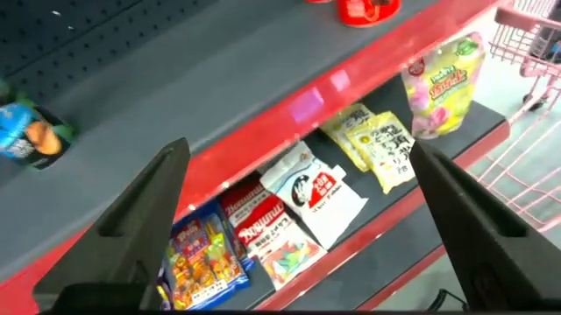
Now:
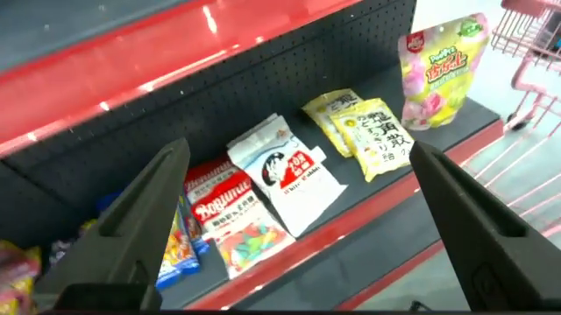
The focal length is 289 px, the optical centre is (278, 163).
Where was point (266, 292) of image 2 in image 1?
hidden
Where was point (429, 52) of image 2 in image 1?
[430, 74]
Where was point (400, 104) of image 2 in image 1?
[409, 118]
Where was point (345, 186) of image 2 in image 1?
[366, 200]
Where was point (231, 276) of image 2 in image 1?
[277, 288]
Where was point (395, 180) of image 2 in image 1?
[410, 190]
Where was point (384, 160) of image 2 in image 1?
[398, 173]
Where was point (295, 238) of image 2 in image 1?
[327, 250]
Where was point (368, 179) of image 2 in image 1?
[386, 192]
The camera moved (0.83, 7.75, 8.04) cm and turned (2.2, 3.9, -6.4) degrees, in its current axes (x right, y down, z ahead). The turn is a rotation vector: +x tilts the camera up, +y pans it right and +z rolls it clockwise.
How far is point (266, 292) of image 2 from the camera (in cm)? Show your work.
Match in image 1: hidden, so can't triangulate
Depth by eye ≈ 84.2 cm
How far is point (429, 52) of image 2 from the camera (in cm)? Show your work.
Match in image 1: (430, 74)
Lens distortion: small
Corrected for the turn = (430, 74) rotated by (-2.2, -3.9, 6.4) degrees = (412, 104)
Parallax in y = 104 − 52 = 52 px
Pixels from centre = 104 − 163 = -59 px
Depth = (focal length × move down − pixels from centre × move ahead) ÷ parallax = (289 × 7.75 − (-59) × 8.04) ÷ 52 = (2239.75 − (-474.36)) ÷ 52 = 2714.11 ÷ 52 = 52.2 cm
